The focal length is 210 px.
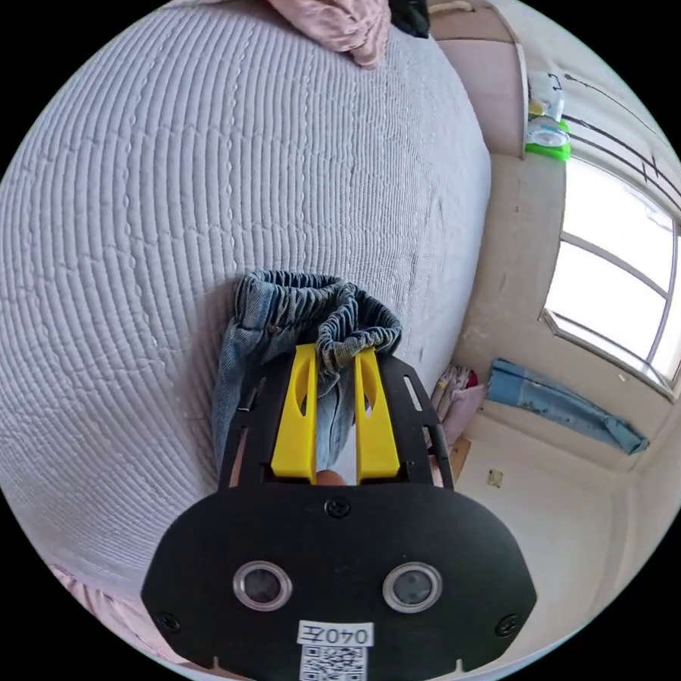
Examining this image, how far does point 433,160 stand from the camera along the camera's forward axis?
0.413 m

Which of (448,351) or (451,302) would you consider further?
(448,351)

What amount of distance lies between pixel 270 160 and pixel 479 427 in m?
2.710

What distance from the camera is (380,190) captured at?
1.005ft

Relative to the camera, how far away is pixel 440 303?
2.845ft

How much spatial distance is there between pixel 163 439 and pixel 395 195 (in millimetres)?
507

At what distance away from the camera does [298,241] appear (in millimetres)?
232

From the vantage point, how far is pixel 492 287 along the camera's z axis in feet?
5.326

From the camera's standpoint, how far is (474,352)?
6.192 ft

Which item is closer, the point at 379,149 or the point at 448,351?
the point at 379,149

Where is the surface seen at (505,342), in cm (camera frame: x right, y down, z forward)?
(156.1, 1.4, 167.5)

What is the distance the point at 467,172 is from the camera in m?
0.674

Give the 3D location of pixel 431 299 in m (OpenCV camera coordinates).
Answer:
(0.327, -0.149, 0.727)

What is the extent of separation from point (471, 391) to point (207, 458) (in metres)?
2.037

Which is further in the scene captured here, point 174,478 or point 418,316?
point 418,316

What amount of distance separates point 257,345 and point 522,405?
92.48 inches

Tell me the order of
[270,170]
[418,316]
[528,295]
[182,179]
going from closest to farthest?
[182,179], [270,170], [418,316], [528,295]

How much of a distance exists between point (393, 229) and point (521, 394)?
2119 mm

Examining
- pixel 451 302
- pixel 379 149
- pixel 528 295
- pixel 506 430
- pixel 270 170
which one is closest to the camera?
pixel 270 170

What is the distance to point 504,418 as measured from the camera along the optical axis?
5.901ft

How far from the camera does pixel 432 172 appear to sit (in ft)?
1.419

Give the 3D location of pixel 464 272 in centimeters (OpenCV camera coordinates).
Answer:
(75.5, -41.3, 114.3)

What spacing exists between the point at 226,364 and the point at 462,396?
6.370 ft
